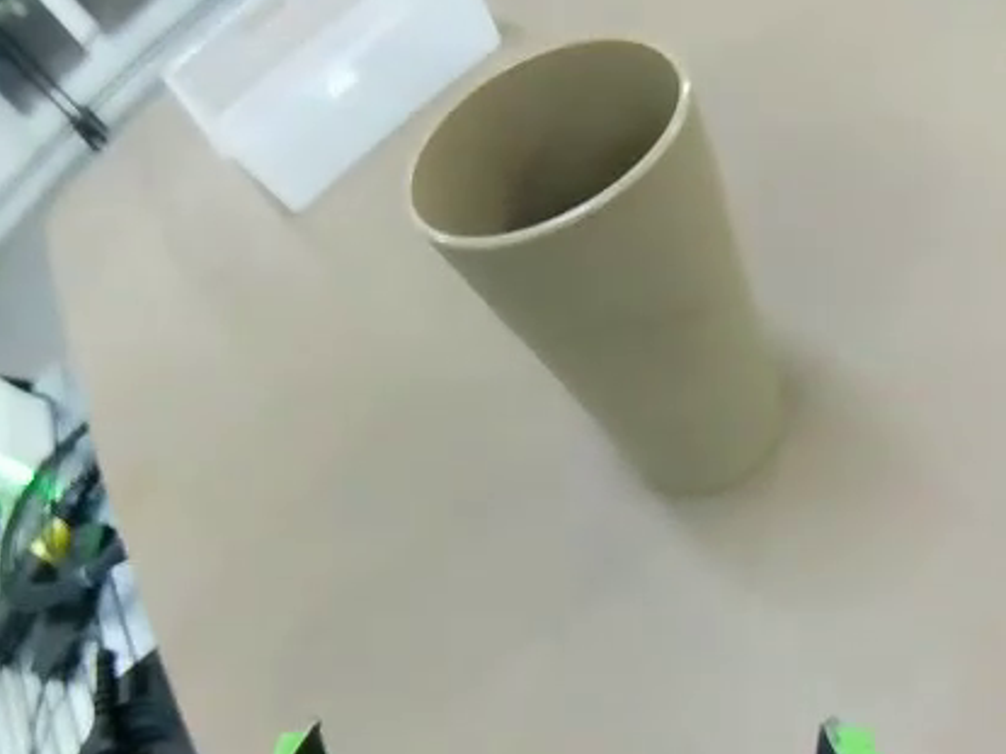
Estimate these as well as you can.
The cup at pixel [602, 255] measures 75 mm across.
The depth of the cup at pixel [602, 255] is 219 mm.
